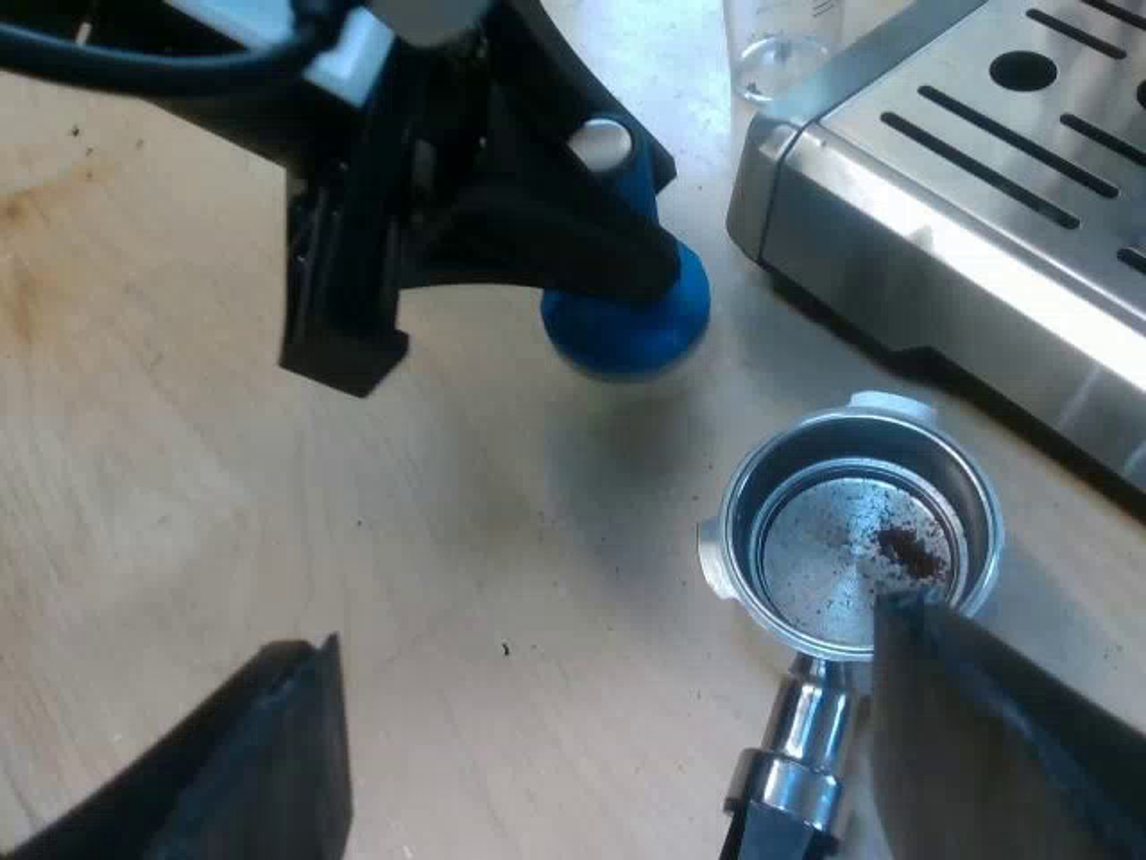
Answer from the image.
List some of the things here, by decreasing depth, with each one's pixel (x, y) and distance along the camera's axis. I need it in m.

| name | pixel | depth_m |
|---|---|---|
| clear glass cup | [774, 45] | 0.385 |
| stainless steel espresso machine | [966, 181] | 0.296 |
| metal portafilter | [867, 498] | 0.254 |
| coffee grounds | [901, 545] | 0.249 |

